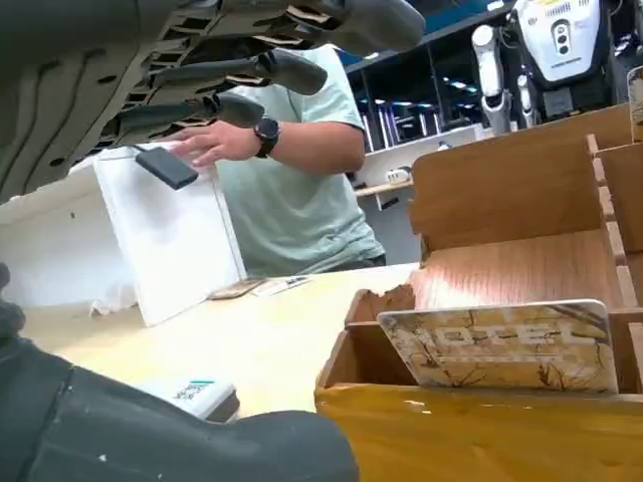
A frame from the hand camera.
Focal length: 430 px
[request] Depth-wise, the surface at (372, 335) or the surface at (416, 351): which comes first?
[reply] the surface at (416, 351)
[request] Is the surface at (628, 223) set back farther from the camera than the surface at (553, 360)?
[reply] Yes
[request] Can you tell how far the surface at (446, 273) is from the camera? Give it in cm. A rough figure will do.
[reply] Estimated at 24 cm.
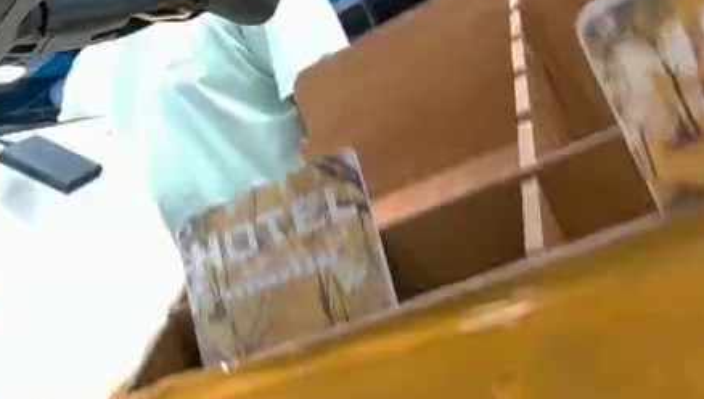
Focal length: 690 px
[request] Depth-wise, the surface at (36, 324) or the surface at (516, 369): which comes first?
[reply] the surface at (516, 369)
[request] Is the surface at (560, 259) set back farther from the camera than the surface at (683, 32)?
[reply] Yes
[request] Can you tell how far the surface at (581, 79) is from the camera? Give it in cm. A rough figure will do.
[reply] Estimated at 25 cm.
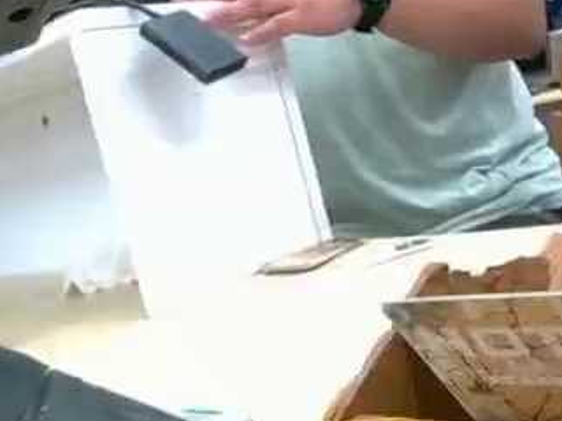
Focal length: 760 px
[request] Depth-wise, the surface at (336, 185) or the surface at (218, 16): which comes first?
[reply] the surface at (218, 16)
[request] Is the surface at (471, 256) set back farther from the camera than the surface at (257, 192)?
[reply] No
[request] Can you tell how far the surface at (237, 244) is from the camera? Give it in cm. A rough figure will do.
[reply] Estimated at 68 cm.
